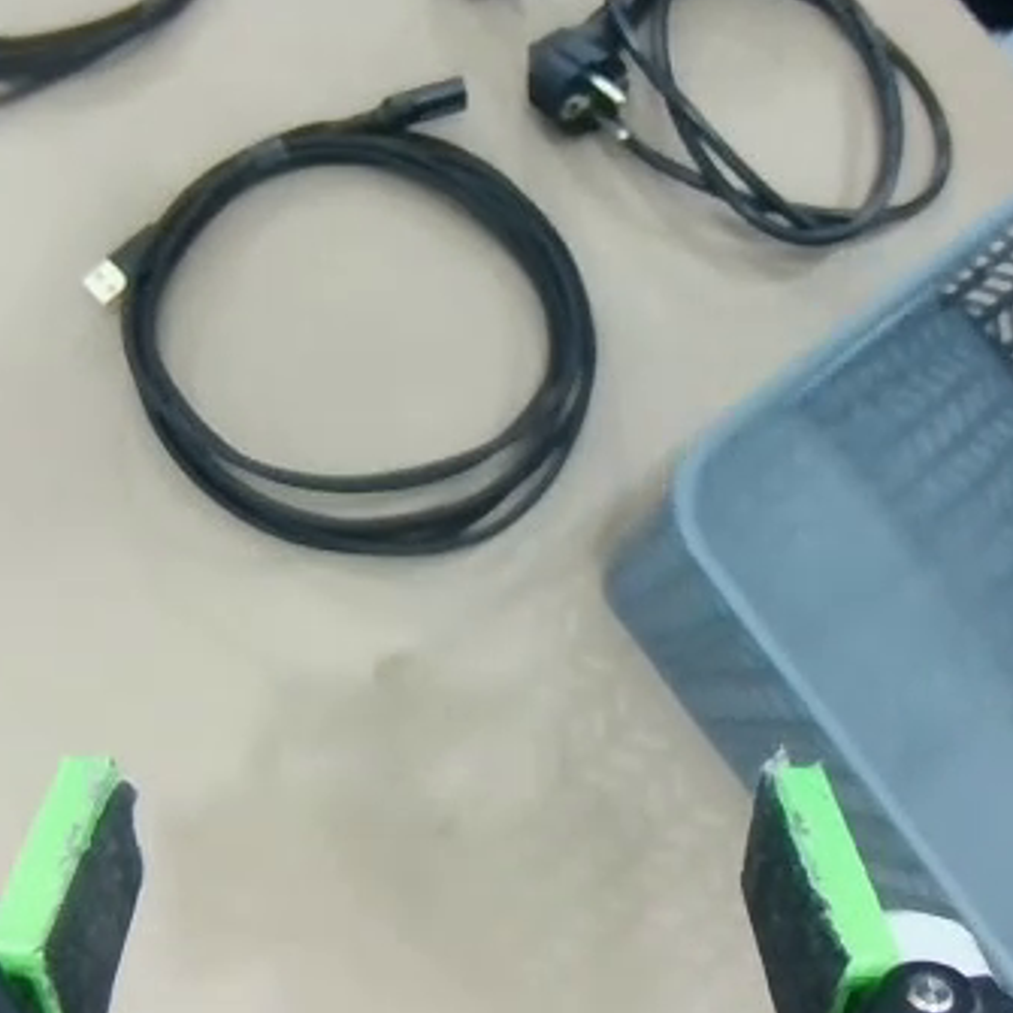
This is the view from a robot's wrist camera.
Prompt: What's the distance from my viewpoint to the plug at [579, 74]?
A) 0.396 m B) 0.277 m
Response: A

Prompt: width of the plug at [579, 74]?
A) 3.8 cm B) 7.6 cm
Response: A

